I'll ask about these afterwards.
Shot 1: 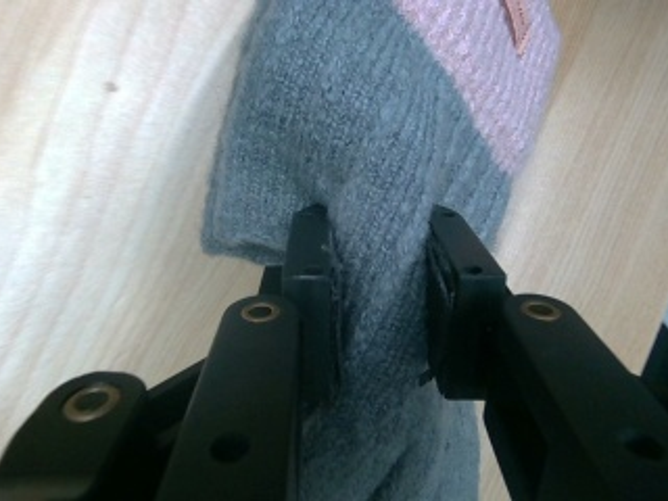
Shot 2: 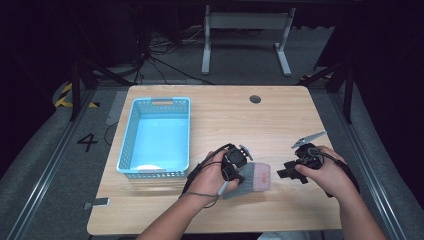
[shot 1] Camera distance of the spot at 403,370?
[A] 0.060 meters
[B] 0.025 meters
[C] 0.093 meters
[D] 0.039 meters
C
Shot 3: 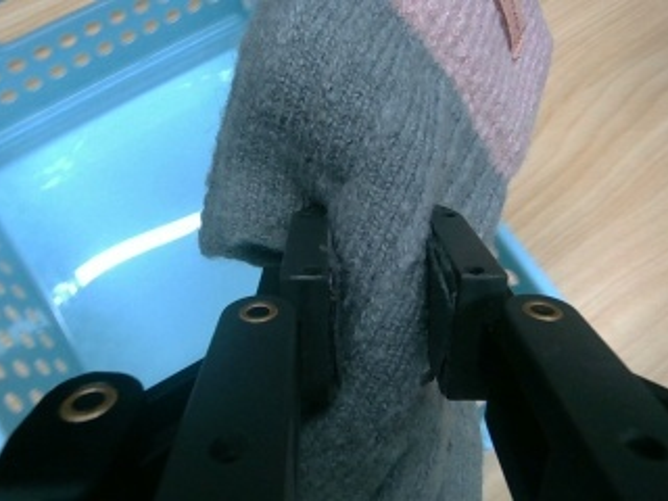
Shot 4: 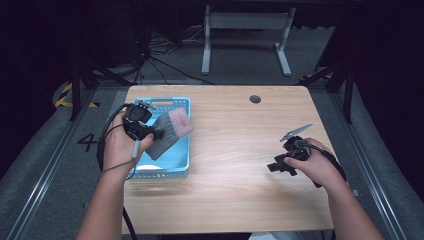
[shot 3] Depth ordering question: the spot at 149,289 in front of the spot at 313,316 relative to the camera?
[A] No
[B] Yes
A
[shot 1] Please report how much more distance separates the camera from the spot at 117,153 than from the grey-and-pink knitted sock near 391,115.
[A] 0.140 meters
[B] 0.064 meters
B
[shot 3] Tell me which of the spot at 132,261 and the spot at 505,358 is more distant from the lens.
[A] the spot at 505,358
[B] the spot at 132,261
B
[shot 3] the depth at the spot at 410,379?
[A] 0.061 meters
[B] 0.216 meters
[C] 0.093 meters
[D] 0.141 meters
C
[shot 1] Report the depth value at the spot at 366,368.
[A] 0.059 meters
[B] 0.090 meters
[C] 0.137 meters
B
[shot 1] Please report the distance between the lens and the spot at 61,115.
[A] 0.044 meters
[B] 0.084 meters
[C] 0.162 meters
C
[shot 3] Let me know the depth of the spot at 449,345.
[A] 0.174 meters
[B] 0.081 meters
B
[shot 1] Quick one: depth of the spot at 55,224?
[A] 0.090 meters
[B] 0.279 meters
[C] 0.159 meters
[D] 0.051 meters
C
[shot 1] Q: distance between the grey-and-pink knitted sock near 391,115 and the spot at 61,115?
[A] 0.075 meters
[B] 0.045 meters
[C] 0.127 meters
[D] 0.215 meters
C
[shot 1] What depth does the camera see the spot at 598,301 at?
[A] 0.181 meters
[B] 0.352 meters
A
